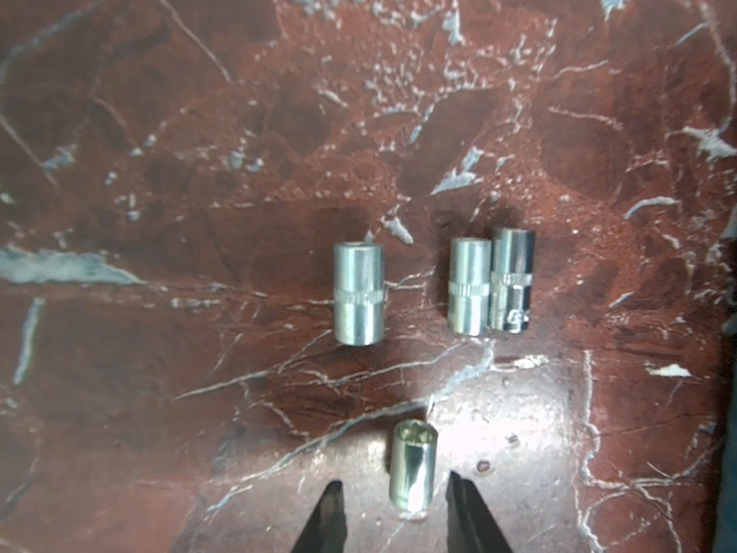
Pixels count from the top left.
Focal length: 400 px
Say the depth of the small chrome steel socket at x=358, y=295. Depth: 98 millimeters.
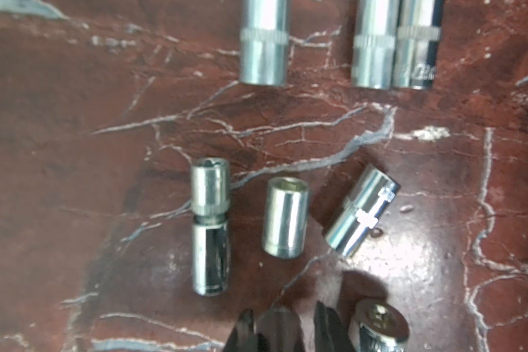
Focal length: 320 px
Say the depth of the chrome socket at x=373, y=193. Depth: 90 millimeters.
